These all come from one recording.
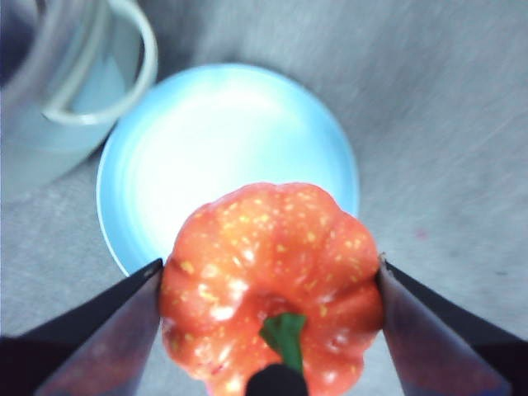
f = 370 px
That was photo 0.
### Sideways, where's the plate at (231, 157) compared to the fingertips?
left: 0.033 meters

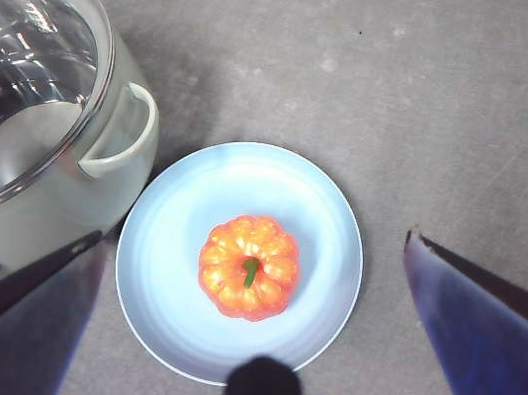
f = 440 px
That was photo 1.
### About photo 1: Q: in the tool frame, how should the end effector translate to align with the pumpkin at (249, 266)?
left: 0.004 meters, then down: 0.119 meters

